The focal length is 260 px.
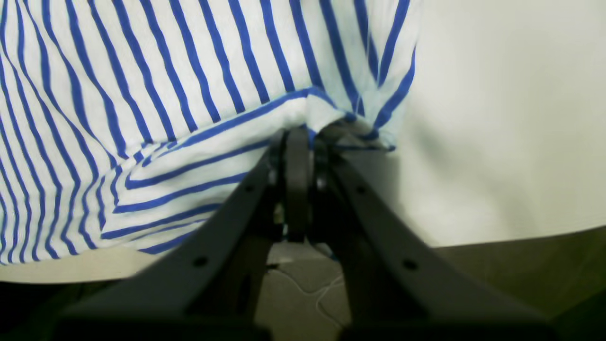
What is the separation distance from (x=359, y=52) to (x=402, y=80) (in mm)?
32

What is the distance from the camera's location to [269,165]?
92 mm

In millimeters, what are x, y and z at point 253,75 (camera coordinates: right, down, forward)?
(-32, -61, 165)

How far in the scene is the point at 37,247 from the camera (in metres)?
0.216

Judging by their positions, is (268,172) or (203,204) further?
(203,204)

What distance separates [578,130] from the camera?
163 mm

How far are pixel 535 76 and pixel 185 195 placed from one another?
0.227 m

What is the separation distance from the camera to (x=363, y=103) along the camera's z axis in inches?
6.37

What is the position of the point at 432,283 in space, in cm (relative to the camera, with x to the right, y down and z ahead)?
(2.6, 2.3, 5.3)

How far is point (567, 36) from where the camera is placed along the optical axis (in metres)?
0.140

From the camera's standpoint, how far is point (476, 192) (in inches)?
7.21

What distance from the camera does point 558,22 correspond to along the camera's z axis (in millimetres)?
138

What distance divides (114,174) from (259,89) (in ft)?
0.425

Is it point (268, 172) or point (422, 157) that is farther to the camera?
point (422, 157)

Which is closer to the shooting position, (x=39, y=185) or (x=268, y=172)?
(x=268, y=172)

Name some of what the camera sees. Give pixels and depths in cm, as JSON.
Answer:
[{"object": "hem", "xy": [189, 118], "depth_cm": 17.8}]

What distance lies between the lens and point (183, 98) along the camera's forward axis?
0.575 feet

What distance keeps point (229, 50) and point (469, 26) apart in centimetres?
14.4
